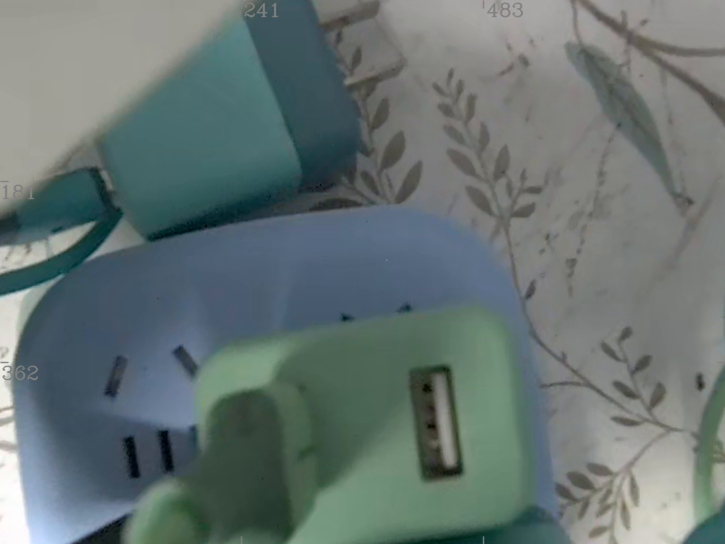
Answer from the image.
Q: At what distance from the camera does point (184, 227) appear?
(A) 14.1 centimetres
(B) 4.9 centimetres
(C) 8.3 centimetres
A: A
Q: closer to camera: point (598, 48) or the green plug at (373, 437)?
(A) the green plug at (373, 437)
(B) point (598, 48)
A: A
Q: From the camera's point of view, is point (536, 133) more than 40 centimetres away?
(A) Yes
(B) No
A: B
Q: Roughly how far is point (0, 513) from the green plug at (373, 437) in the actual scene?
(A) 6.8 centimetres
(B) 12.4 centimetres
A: B
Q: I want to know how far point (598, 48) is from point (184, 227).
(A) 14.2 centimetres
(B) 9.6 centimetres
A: B
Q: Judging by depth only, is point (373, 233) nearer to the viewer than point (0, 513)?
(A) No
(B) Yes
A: B
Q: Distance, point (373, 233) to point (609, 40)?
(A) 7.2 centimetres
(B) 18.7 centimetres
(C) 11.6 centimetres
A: A
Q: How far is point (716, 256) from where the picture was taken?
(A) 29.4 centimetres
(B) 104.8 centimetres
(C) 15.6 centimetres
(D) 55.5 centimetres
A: C
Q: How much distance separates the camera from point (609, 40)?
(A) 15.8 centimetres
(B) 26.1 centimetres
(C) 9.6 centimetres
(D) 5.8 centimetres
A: A
